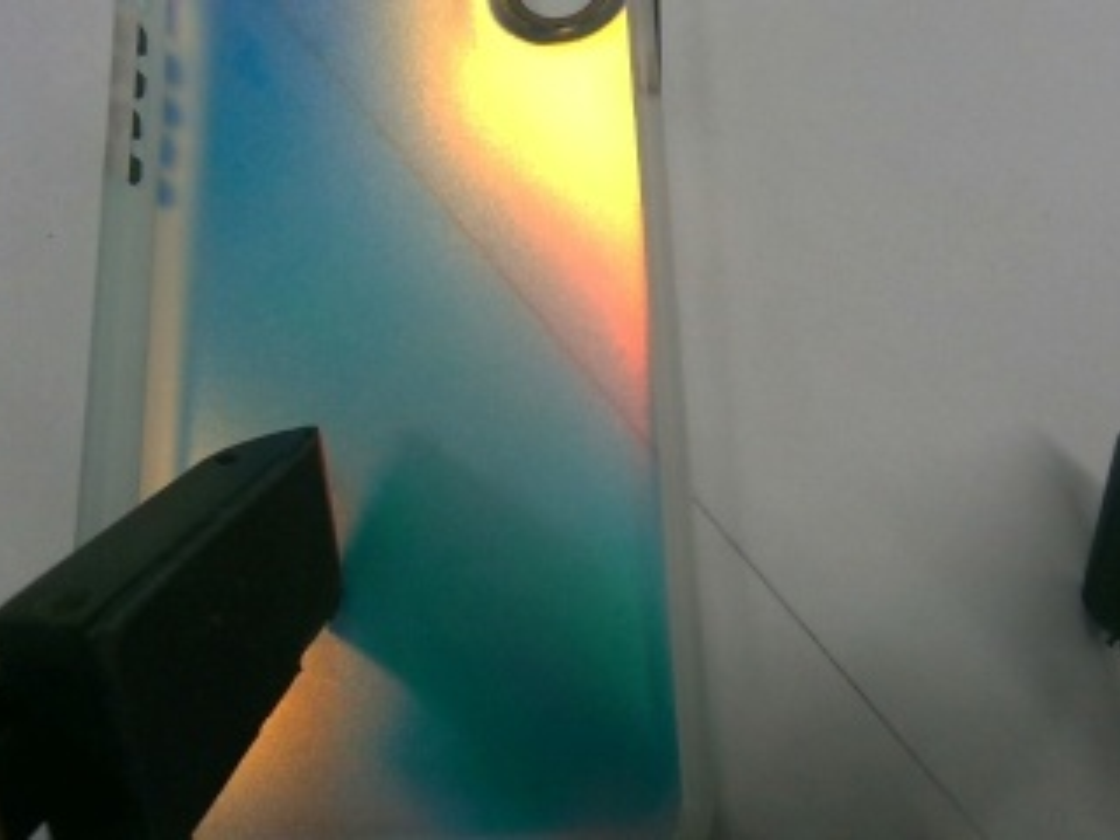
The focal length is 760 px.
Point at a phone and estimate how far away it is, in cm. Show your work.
Pixel: (386, 243)
Edges: (89, 418), (673, 418)
Apparent size = 673 − 89 = 584 px
Physical size ≈ 7.9 cm
Distance = focal length × physical size ÷ apparent size = 760 × 7.9 ÷ 584 = 10.3 cm
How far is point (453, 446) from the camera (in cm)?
10.0
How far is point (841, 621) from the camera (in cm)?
9.5
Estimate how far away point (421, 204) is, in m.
0.107
